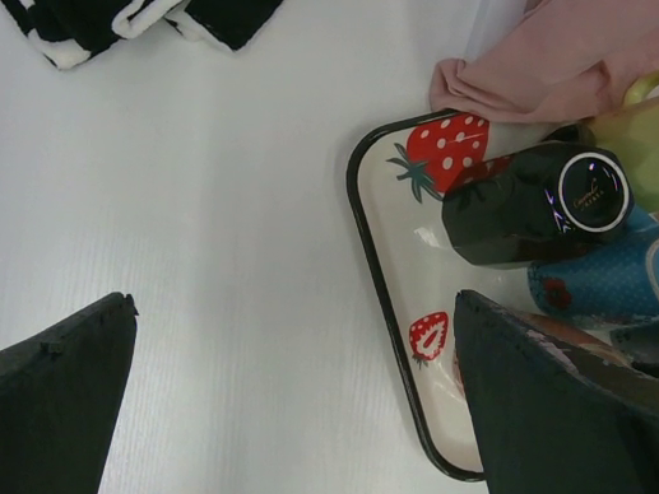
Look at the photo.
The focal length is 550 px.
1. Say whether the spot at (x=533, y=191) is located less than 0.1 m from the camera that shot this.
No.
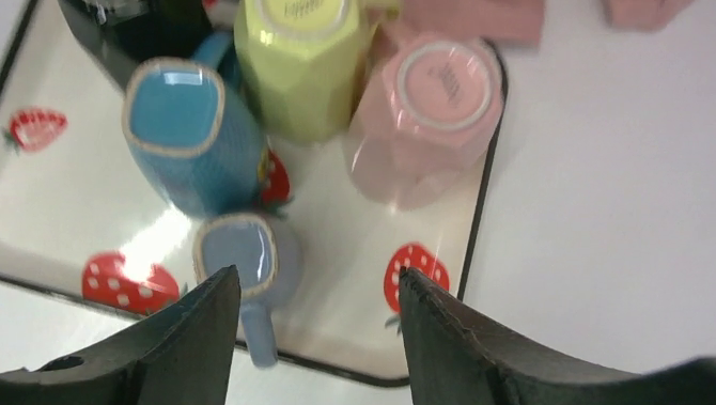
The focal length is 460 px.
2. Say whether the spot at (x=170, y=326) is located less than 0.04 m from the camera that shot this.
No.
